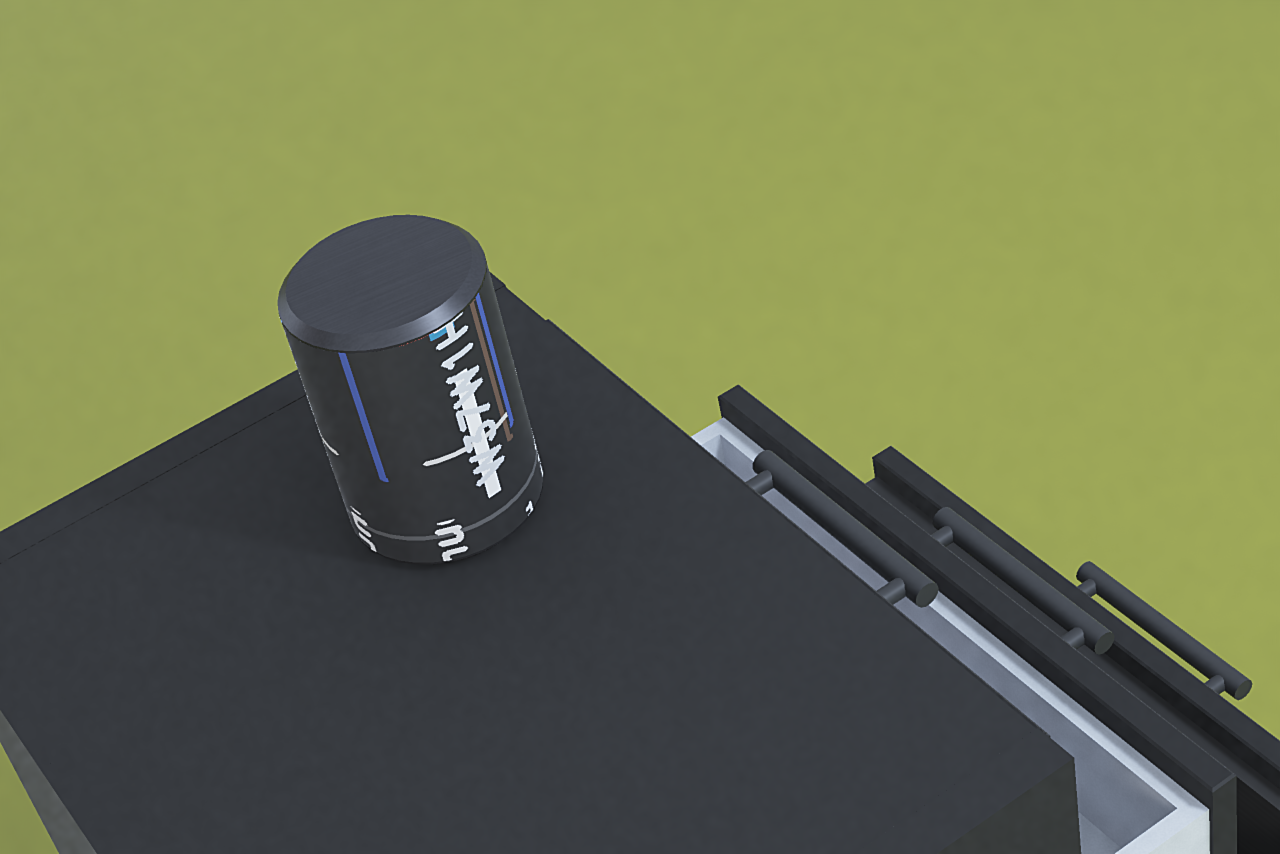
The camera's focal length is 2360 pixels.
* **d(the can located at (413, 387), the spot at (662, 491)):** 11.6cm
* **the spot at (371, 728) to the spot at (1168, 625) dist:** 43.3cm
* **distance camera to the can located at (413, 387):** 80.1cm
